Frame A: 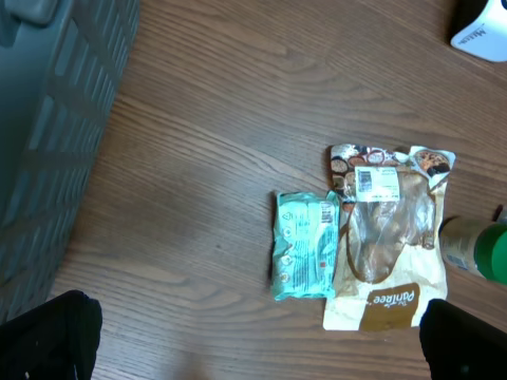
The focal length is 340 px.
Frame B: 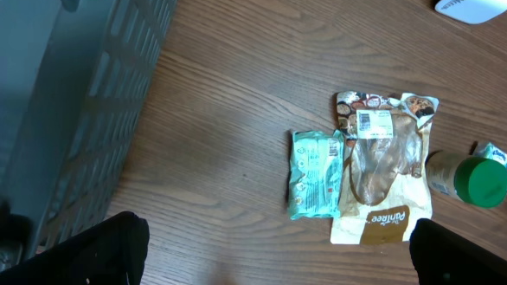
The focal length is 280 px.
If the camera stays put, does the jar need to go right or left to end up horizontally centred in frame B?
left
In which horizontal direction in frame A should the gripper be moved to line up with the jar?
right
